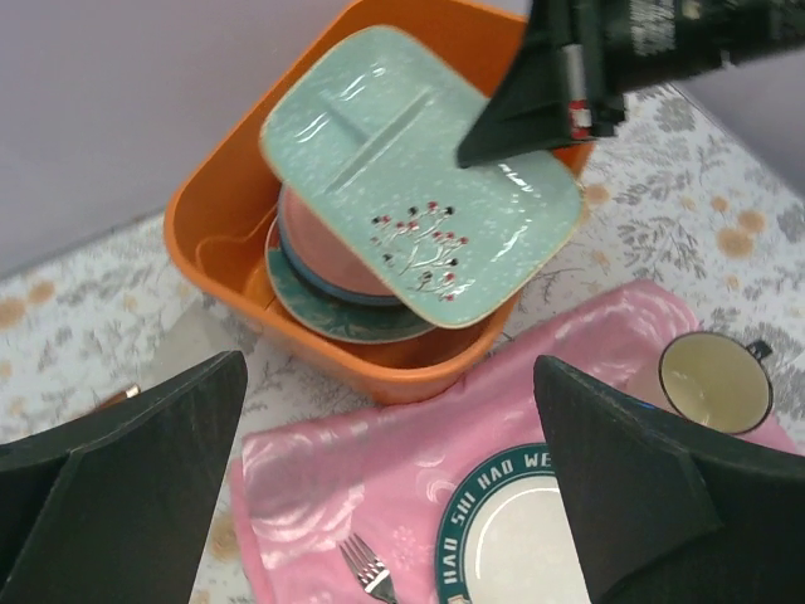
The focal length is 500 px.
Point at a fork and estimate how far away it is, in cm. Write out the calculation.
Pixel: (366, 568)
Opposite edges: (357, 581), (383, 562)
Apparent span = sqrt((383 - 357)^2 + (581 - 562)^2) = 32 px
Physical span ≈ 2.6 cm
Distance from the camera = focal length * physical span / apparent span = 500 * 2.6 / 32 = 40.6 cm
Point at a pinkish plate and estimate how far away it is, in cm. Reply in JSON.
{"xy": [316, 246], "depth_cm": 45.9}
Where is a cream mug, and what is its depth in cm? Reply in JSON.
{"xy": [716, 381], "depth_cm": 42.6}
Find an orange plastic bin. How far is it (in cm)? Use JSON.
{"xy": [190, 214], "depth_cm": 40.0}
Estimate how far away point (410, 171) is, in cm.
34.1
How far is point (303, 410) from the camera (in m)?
0.48
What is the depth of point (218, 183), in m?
0.42
